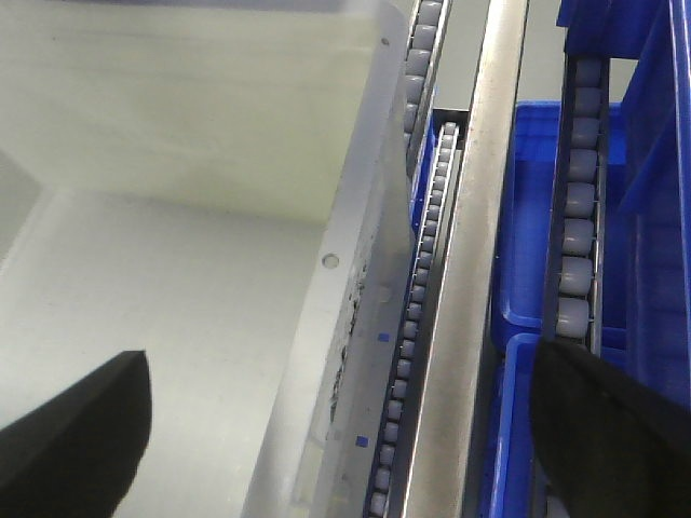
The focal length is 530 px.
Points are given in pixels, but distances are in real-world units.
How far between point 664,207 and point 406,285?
7.32 inches

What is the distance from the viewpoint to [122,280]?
0.464m

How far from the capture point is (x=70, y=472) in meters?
0.081

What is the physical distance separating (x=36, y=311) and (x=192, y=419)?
18.0 cm

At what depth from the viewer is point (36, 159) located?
48.3 centimetres

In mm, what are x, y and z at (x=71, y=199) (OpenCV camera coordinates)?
(-263, -40, 517)

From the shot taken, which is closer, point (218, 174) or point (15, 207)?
point (218, 174)

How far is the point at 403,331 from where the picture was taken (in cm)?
40.6

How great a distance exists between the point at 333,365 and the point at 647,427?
0.137 m

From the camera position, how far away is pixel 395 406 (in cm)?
37.9

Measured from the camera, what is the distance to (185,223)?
485mm

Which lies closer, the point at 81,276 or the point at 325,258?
the point at 325,258

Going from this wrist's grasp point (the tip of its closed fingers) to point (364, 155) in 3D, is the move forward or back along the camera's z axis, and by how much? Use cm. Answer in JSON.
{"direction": "forward", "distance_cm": 11.5}

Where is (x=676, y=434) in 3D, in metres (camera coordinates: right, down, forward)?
(0.049, 0.029, 0.079)

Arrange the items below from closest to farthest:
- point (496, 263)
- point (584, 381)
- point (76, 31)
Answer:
point (584, 381) < point (76, 31) < point (496, 263)

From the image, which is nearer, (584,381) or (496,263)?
(584,381)

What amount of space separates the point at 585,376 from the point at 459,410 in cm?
28.3

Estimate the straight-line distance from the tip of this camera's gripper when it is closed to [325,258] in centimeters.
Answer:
9.5

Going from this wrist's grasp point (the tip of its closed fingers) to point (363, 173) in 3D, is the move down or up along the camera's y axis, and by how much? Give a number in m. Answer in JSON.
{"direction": "up", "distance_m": 0.059}

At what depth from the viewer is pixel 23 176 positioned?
49.9 cm

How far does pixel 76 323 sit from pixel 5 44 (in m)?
0.220

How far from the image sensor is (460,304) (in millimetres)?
401

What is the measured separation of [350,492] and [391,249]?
162 millimetres

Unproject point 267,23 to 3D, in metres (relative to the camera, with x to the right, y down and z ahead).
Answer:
(-0.042, -0.118, 0.290)

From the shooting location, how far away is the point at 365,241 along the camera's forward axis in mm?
234

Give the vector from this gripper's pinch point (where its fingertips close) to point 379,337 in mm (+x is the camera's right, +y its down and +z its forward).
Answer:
(25, 42, 275)

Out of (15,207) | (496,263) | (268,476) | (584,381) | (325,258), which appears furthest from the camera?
(15,207)
